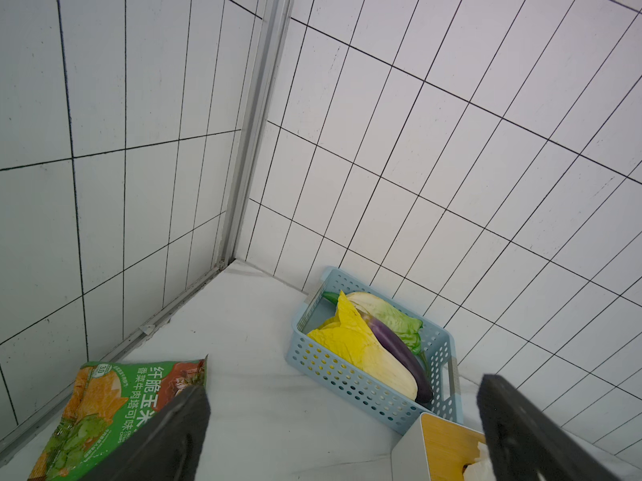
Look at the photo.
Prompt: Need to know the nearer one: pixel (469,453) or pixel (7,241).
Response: Pixel (7,241).

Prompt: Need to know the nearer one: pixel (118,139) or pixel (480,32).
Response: Pixel (118,139).

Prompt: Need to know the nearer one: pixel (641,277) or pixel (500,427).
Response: Pixel (500,427).

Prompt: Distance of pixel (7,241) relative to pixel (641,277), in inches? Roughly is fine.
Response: Approximately 34 in.

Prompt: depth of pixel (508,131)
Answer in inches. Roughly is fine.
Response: Approximately 17 in.

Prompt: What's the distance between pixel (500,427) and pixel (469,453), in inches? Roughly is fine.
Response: Approximately 15 in.

